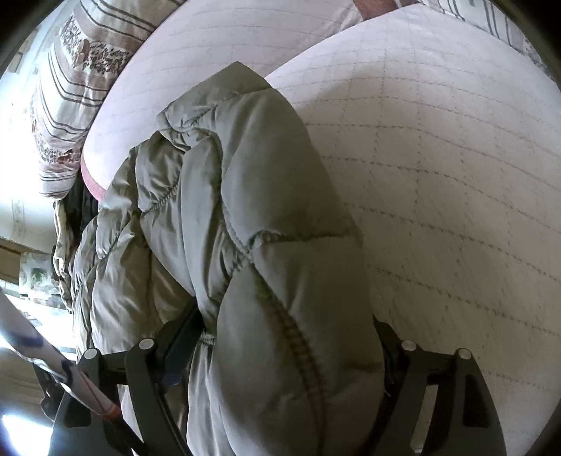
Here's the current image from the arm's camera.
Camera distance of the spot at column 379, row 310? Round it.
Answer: It's roughly 11 cm from the lens.
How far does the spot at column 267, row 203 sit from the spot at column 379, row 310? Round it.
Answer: Looks like 9 cm.
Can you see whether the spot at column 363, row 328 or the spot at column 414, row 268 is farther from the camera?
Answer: The spot at column 414, row 268, I'd say.
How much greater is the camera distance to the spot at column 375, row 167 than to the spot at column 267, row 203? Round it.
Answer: Something like 5 cm.
